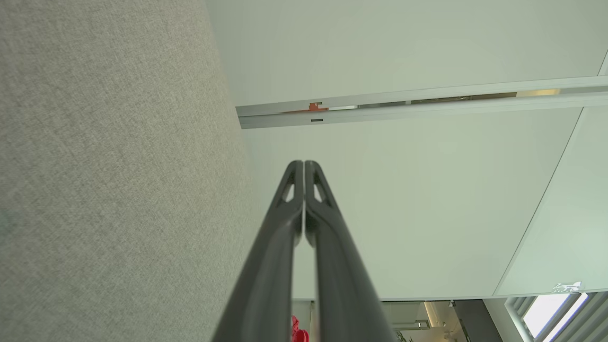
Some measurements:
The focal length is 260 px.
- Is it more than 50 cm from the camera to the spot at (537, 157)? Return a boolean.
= True
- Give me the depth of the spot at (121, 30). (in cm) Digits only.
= 17.3
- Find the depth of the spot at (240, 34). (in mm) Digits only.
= 611
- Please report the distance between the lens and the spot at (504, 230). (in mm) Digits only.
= 1030
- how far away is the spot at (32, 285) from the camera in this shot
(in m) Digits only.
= 0.121
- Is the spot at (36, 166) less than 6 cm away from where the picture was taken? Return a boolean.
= False
